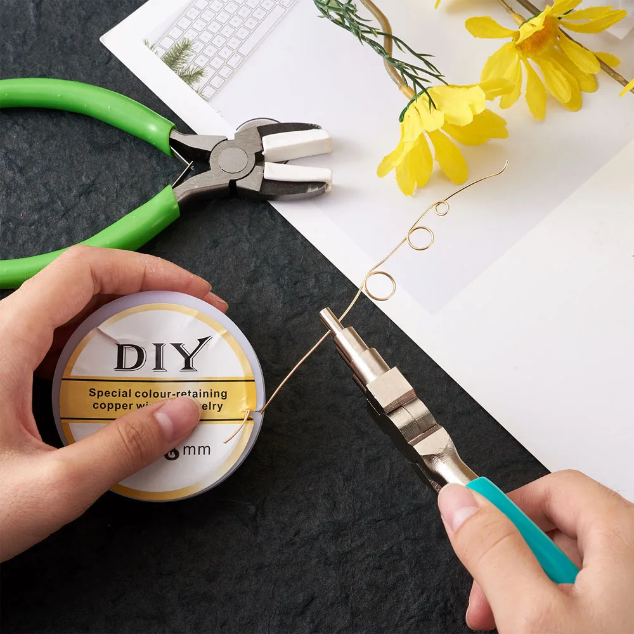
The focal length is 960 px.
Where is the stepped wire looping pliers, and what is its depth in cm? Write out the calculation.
Pixel: (432, 441)
Edges: (319, 314), (570, 582)
Size in pixels = sqrt((570 - 319)^2 + (582 - 314)^2) = 367 px
Actual size ≈ 12.2 cm
Depth = focal length * actual size / size in pixels = 960 * 12.2 / 367 = 31.9 cm
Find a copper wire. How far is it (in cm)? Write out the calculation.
Pixel: (376, 271)
Edges: (226, 440), (508, 161)
Size in pixels = sqrt((508 - 226)^2 + (440 - 161)^2) = 397 px
Actual size ≈ 16.5 cm
Depth = focal length * actual size / size in pixels = 960 * 16.5 / 397 = 39.9 cm
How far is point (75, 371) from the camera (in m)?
0.362
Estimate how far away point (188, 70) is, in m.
0.418
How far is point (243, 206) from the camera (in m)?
0.409
